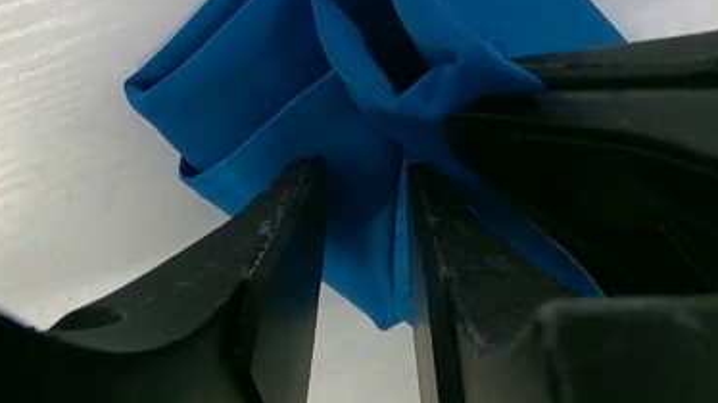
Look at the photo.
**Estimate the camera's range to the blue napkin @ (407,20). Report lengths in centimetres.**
about 11.3 cm

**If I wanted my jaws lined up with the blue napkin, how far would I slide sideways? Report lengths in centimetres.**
right: 0.8 cm

